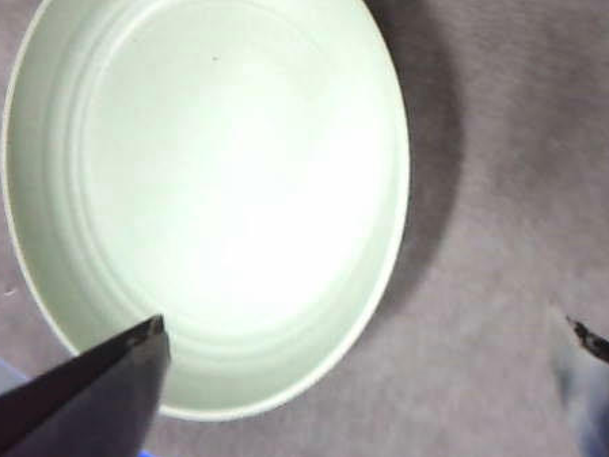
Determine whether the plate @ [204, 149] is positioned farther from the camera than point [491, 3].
yes
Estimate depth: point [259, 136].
approximately 24.8 centimeters
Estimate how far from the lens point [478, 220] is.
approximately 21.4 centimeters
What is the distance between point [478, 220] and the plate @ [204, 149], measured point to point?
approximately 11.9 centimeters
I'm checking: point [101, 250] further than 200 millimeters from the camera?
yes
